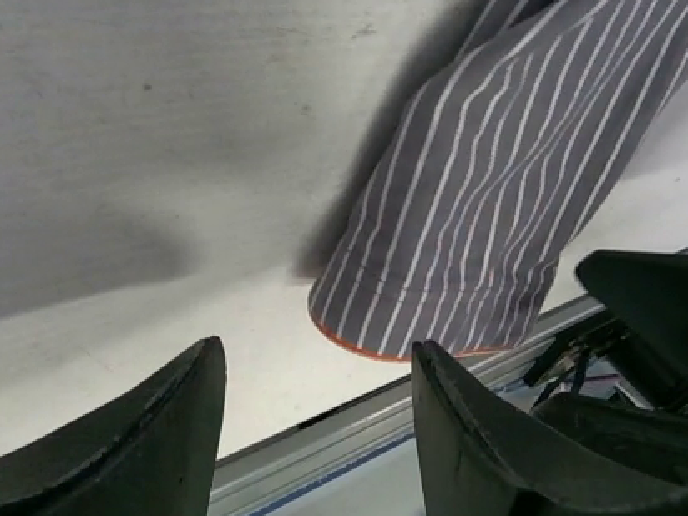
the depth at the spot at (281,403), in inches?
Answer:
10.0 inches
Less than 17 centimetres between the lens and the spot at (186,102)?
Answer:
Yes
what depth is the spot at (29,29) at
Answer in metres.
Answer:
0.096 metres
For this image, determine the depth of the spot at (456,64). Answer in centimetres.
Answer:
14.0 centimetres
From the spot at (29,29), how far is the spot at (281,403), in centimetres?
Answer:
18.4 centimetres
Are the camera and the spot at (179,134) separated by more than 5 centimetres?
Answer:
Yes
